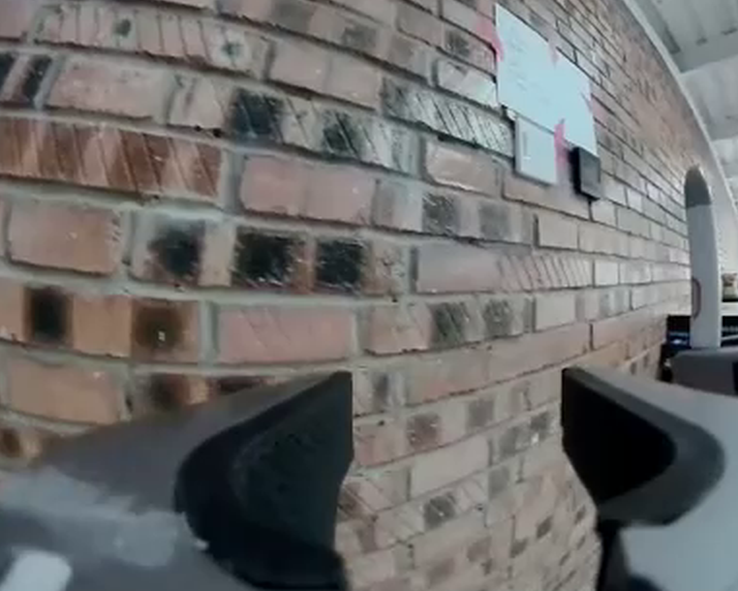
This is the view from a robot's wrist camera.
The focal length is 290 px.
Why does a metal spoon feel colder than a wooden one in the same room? Metal conducts heat away from your hand faster than wood does.
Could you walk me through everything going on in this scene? Two dark-tipped gripper jaws reach in from the bottom, in front of a reddish brick wall with many dark patches. Pale sheets of paper are fixed to the wall with pinkish tape toward the upper right, next to a small dark object. A light upright object with a grey rounded tip stands at the right side, and part of a pale ceiling shows in the top right corner.
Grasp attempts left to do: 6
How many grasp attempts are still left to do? There are 6 grasp attempts left to do.
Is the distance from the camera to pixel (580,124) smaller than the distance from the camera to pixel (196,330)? Nope
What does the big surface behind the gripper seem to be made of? It seems to be made of bricks joined with mortar.
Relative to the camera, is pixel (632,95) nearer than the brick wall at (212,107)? Nope
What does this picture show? It shows a gripper's open jaws in front of a brick wall that has some papers taped to it.
